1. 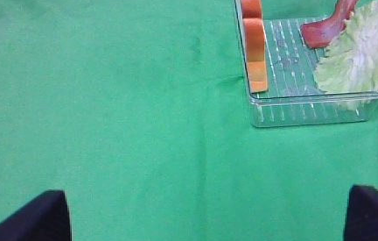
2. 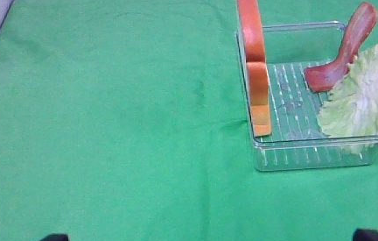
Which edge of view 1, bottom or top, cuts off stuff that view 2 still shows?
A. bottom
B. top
B.
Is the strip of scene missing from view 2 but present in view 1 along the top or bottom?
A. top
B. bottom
B.
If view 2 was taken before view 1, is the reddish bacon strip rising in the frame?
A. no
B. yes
B.
